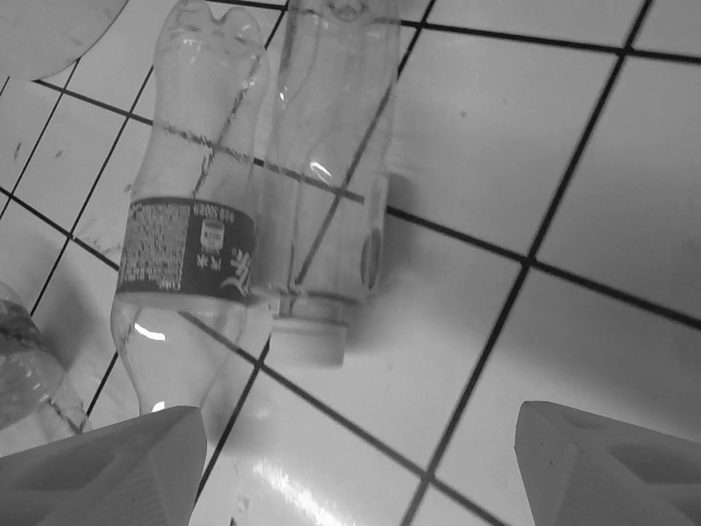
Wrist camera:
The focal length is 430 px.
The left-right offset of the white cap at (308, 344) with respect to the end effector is 19 millimeters to the left.
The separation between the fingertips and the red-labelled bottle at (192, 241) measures 131 millimeters.
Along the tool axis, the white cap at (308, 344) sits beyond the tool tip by 72 millimeters.
